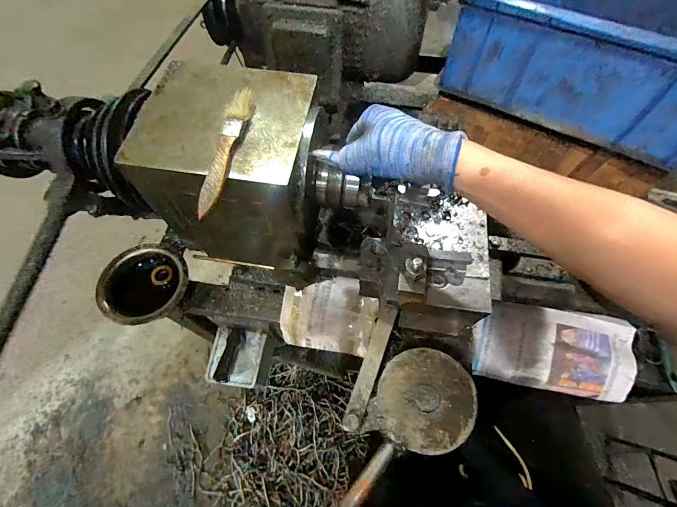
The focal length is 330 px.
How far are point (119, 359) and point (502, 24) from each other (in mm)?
1475

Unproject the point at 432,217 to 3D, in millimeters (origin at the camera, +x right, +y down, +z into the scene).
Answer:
(114, -43, 403)

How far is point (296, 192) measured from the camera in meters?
0.329

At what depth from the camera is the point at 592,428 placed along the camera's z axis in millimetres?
1141

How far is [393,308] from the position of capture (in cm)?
37.4

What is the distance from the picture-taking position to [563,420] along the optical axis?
20.09 inches

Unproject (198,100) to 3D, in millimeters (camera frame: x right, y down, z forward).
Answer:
(-148, -162, 353)

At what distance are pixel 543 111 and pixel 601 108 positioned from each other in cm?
6.7

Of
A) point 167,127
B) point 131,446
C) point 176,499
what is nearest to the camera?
point 167,127

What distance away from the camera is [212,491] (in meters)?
1.043

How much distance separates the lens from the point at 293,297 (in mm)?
548

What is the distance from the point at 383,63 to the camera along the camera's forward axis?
570 millimetres

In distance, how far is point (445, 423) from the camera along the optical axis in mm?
334

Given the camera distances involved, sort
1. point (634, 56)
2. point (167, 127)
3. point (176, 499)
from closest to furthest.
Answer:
point (167, 127), point (634, 56), point (176, 499)

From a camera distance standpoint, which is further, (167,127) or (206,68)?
(206,68)

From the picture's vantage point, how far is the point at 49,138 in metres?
0.387

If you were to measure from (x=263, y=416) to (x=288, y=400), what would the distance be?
105 millimetres

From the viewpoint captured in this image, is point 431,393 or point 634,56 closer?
point 431,393

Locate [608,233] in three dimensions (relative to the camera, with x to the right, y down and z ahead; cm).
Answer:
(18.2, -1.4, 22.5)

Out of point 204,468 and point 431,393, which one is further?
point 204,468

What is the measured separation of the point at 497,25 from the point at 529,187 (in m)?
0.319

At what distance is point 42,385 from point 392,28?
5.327 ft

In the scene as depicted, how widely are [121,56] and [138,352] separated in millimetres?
1135
